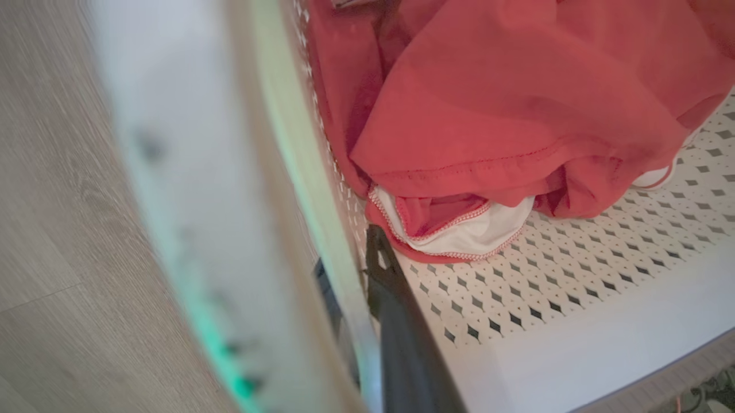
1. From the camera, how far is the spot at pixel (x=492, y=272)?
159 millimetres
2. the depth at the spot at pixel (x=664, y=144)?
127 millimetres
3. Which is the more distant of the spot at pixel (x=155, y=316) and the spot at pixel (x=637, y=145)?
the spot at pixel (x=155, y=316)
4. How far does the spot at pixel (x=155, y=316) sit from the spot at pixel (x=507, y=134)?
409 millimetres
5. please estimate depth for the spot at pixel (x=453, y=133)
132 millimetres
